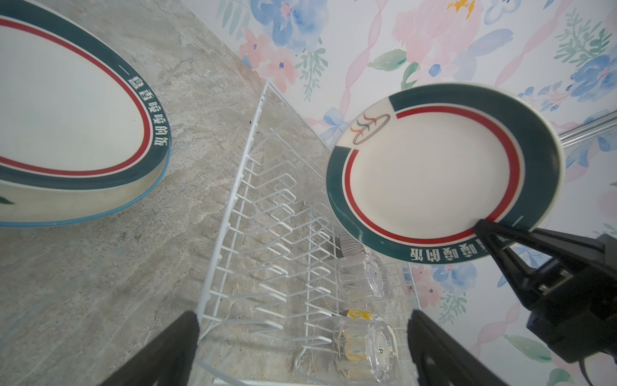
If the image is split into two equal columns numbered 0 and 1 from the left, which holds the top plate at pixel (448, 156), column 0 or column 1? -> Column 1.
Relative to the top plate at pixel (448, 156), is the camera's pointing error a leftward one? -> Yes.
